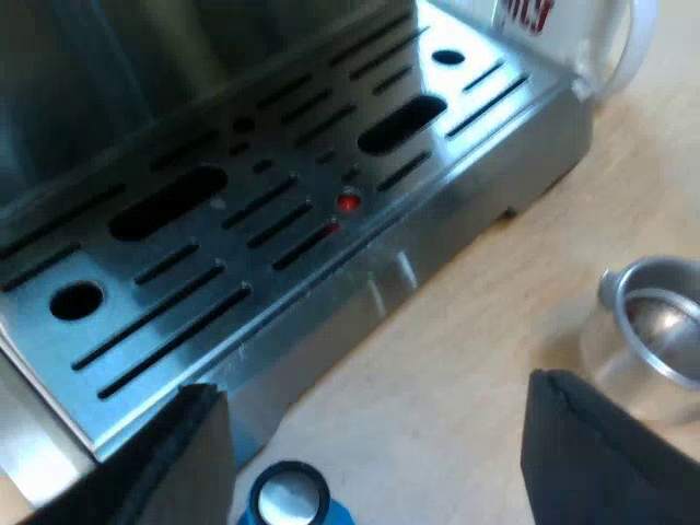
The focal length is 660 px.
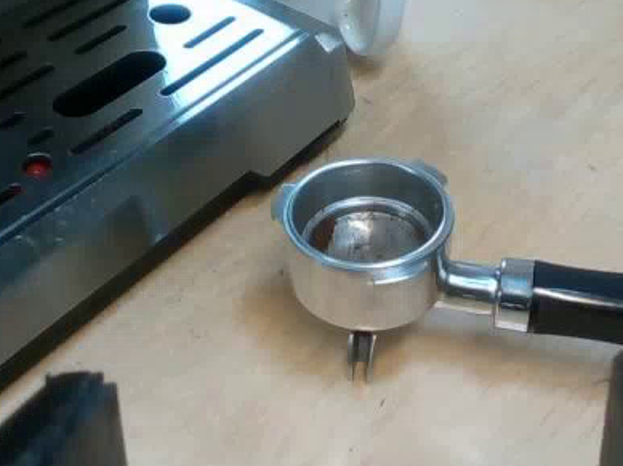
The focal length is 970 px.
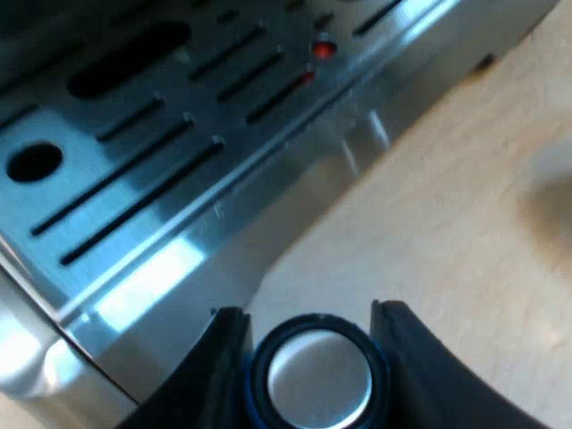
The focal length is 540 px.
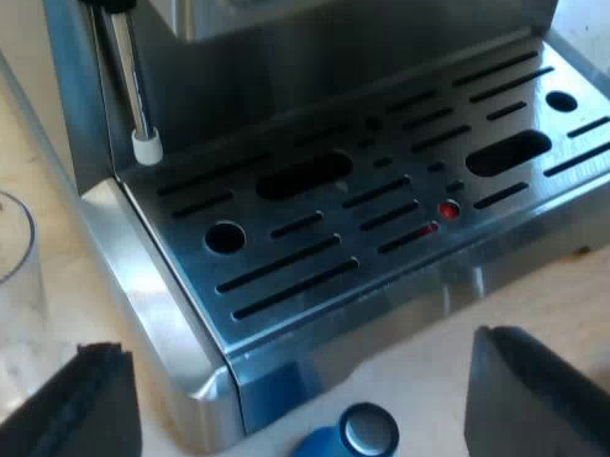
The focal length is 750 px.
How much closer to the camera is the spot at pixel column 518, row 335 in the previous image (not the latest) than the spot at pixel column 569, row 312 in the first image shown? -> 0.113 meters
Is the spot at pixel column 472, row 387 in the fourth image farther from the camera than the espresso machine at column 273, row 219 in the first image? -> no
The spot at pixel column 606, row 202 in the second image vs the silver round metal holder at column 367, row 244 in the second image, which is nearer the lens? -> the silver round metal holder at column 367, row 244 in the second image
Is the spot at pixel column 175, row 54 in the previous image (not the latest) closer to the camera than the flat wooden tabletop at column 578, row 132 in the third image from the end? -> yes
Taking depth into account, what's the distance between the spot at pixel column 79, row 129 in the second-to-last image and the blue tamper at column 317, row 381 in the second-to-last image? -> about 0.143 meters
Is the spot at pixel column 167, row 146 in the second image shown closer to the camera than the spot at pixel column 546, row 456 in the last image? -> no
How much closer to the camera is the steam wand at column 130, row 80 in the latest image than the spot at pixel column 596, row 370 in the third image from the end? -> 0.058 meters
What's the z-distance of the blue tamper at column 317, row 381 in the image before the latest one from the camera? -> about 0.093 meters
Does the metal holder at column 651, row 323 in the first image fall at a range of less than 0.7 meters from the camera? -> yes
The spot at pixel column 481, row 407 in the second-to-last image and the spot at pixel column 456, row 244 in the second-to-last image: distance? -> about 0.165 meters
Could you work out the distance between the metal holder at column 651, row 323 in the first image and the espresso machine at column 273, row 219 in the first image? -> about 0.160 meters
